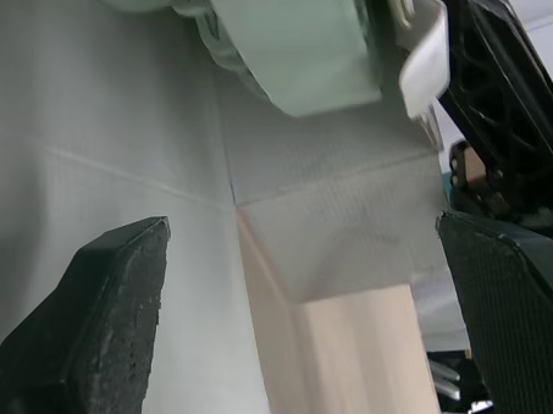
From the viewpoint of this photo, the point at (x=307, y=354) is 24.0 centimeters away.
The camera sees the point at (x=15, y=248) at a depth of 9.4 centimeters.
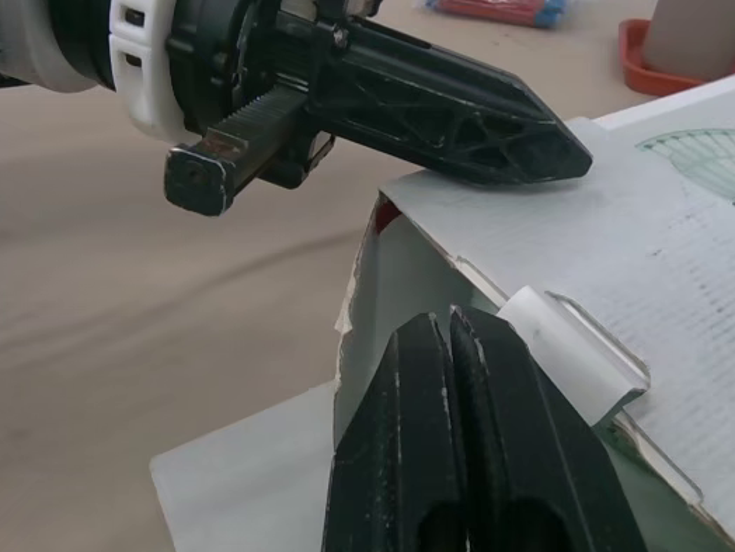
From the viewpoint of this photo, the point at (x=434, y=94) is 13.5 centimeters away.
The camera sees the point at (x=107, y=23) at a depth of 13.5 centimeters.
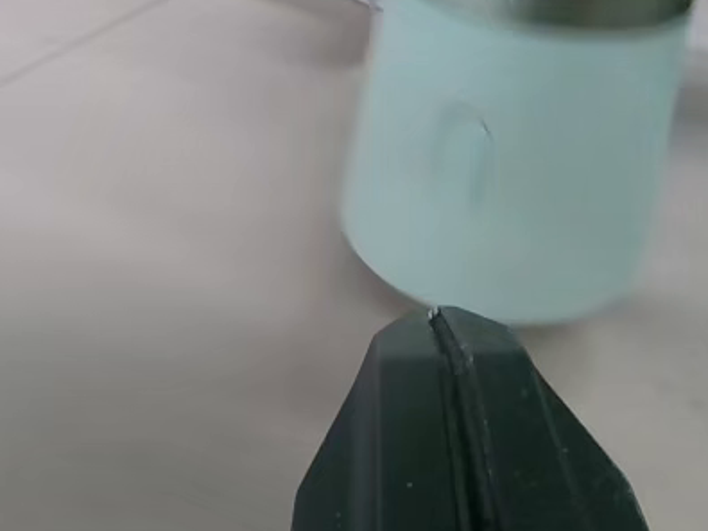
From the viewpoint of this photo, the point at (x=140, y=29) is 33.4 centimeters away.
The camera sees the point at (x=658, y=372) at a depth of 18.5 centimeters.
